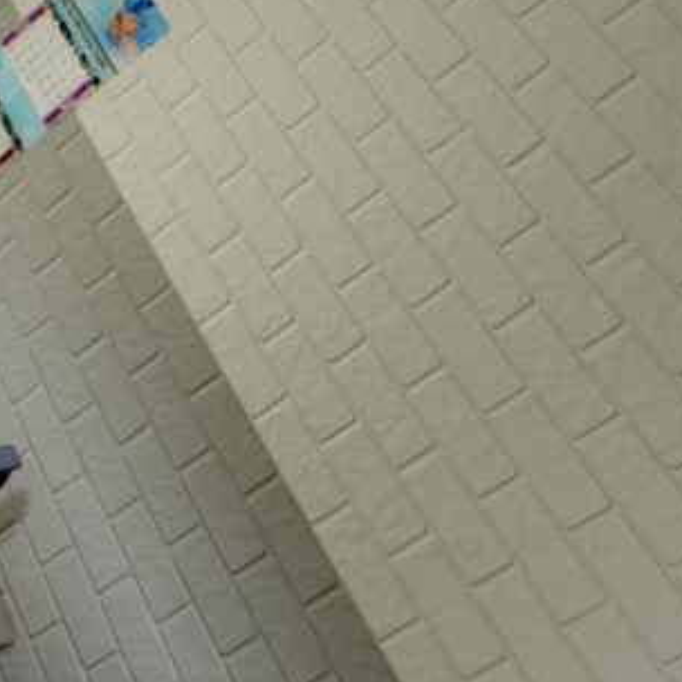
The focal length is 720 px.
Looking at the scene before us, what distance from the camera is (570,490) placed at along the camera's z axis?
4.27ft

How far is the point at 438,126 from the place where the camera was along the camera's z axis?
1.51 metres

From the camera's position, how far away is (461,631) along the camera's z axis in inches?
51.2

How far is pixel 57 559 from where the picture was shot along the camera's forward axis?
155cm

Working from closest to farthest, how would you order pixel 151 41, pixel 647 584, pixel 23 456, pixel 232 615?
pixel 647 584, pixel 232 615, pixel 23 456, pixel 151 41

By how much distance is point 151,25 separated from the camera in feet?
5.78

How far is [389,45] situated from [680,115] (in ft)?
1.94

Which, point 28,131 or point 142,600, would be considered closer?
point 142,600

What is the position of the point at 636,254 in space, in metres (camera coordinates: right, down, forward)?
(0.52, -0.15, 1.35)

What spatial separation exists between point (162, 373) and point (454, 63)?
35.4 inches

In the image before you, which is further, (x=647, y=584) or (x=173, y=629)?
(x=173, y=629)

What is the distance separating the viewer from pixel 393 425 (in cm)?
141

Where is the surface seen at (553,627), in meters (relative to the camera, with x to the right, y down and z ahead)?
(0.36, 0.50, 1.26)

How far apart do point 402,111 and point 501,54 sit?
0.72 ft

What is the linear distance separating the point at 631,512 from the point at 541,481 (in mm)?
152

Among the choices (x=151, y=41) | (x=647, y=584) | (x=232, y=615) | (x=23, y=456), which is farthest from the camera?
(x=151, y=41)

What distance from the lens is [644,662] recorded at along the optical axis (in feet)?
4.00

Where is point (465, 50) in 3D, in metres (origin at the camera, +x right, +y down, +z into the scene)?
(0.25, -0.59, 1.52)

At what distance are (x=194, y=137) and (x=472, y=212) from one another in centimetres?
67

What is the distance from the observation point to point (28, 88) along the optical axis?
1.82 meters

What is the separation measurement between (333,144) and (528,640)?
105cm

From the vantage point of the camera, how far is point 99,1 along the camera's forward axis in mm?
1822
